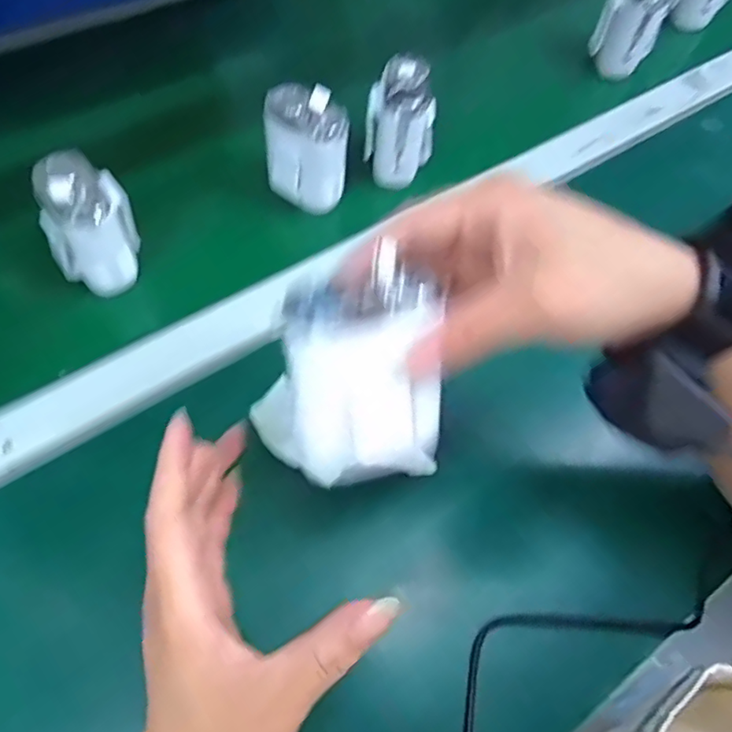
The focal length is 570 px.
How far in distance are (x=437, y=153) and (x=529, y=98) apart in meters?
0.152

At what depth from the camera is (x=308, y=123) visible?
420 mm

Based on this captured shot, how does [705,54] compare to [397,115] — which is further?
[705,54]

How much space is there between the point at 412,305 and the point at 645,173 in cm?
53.9

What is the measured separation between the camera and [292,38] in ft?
2.665

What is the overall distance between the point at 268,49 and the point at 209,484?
747 millimetres

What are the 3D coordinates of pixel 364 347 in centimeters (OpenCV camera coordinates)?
(-0.1, -0.8, 23.0)

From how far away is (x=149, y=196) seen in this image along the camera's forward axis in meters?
0.509

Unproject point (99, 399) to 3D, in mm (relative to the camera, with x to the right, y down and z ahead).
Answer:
(-187, 23, 387)

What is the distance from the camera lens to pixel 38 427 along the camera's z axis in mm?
366

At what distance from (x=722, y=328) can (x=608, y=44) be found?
0.488m

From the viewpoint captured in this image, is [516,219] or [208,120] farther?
[208,120]

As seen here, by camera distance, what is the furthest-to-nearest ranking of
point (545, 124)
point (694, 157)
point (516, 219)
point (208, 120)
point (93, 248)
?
point (208, 120), point (545, 124), point (694, 157), point (93, 248), point (516, 219)

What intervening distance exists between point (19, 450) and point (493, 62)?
0.694 metres

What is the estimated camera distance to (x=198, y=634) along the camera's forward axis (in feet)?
0.705

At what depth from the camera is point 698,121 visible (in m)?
0.590

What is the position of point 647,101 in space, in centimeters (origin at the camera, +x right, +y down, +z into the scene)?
(28.6, -26.9, 58.3)

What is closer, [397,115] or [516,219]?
[516,219]

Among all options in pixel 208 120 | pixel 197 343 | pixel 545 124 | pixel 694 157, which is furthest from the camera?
pixel 208 120

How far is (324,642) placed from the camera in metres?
0.207

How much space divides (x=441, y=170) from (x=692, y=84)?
1.090 feet

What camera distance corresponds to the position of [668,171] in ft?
2.060

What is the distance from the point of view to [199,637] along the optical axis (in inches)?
8.45
